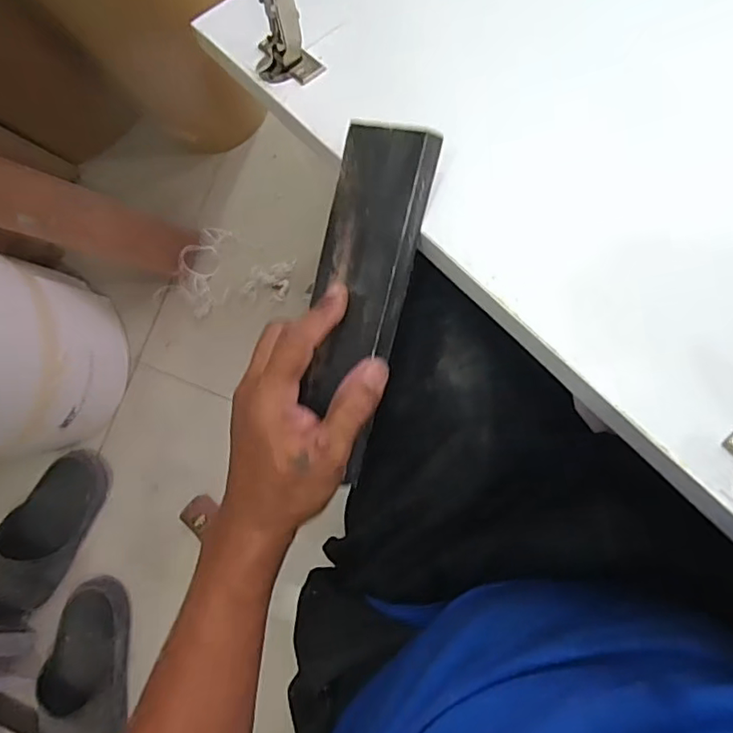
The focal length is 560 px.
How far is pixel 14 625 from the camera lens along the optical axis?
831 mm

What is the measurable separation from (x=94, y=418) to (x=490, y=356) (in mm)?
651

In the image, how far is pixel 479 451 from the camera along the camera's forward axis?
0.37m

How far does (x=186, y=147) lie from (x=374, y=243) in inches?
24.73

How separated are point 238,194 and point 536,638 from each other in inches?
29.28

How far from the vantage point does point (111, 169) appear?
893 mm

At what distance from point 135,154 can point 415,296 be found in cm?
71.2

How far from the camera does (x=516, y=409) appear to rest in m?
0.36

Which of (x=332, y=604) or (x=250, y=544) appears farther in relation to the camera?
(x=332, y=604)

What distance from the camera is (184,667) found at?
0.33m

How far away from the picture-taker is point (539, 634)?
316 mm

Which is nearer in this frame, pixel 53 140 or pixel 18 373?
pixel 18 373

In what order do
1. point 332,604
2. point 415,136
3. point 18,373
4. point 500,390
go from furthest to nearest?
1. point 18,373
2. point 332,604
3. point 500,390
4. point 415,136

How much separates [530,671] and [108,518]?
0.72 meters

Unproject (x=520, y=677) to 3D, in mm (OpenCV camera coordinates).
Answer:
(79, 159, 292)

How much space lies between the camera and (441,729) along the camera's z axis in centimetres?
27.7

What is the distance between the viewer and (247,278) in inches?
34.31

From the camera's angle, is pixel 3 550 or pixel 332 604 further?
pixel 3 550

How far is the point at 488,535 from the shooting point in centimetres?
36.2

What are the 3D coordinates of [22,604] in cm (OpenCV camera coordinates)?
(-48.0, 33.1, 79.8)

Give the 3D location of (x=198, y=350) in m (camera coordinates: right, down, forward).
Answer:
(-0.256, -0.025, 0.857)

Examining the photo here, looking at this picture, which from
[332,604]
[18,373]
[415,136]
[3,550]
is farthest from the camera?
[3,550]

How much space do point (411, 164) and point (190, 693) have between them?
1.076 feet
